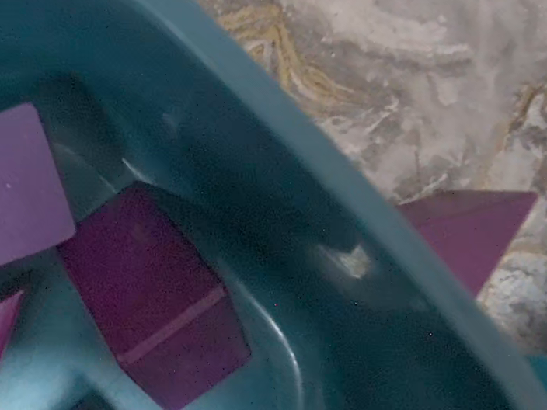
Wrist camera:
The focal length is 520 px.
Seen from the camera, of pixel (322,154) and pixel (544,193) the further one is pixel (544,193).
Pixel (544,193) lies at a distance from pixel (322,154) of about eleven centimetres.
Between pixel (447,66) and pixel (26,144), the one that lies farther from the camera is pixel (447,66).
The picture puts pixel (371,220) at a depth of nine centimetres.
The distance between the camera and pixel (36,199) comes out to eleven centimetres.
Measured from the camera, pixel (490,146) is eighteen centimetres away.
